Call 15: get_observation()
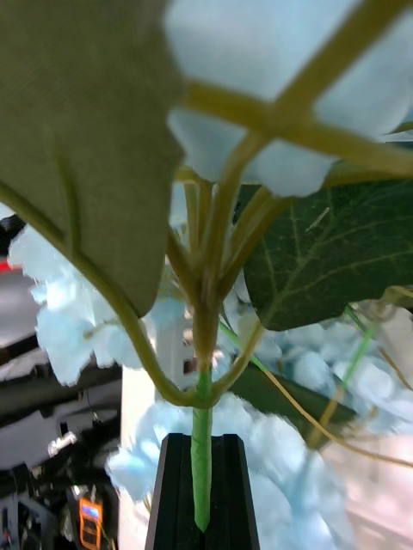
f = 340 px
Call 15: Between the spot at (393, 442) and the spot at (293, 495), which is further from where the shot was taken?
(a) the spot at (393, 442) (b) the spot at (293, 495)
a
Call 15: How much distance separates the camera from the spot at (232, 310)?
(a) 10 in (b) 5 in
a
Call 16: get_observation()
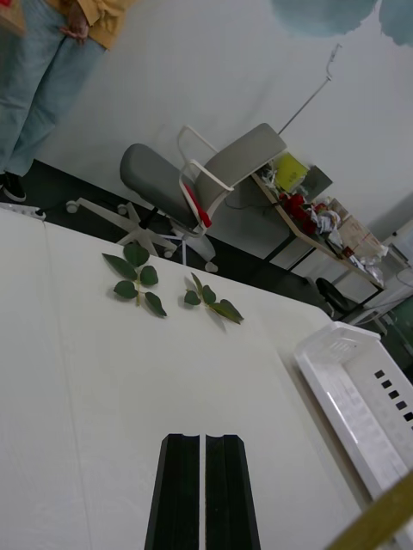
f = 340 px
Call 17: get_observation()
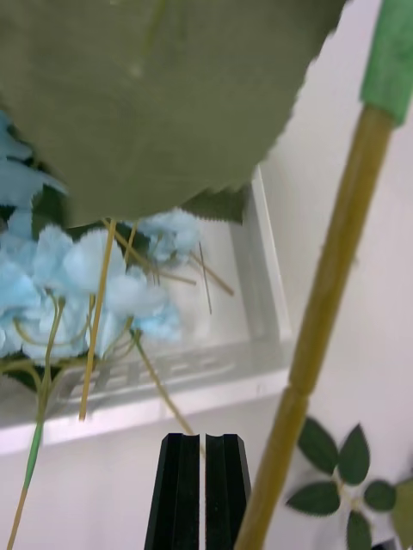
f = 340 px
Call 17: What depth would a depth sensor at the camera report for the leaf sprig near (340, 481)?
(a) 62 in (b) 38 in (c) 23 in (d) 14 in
d
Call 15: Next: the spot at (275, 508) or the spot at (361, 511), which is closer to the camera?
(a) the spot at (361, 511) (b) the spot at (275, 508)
b
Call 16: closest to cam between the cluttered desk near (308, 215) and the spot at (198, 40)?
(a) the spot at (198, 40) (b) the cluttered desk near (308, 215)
a
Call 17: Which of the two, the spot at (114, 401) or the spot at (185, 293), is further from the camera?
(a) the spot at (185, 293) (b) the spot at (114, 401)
a
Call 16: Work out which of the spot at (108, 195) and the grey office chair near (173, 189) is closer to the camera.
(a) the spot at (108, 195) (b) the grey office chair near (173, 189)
b
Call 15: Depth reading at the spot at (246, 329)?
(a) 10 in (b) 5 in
a
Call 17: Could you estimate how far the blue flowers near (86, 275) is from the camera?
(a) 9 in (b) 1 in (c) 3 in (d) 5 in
a
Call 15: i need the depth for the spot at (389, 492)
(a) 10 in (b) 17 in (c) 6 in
a
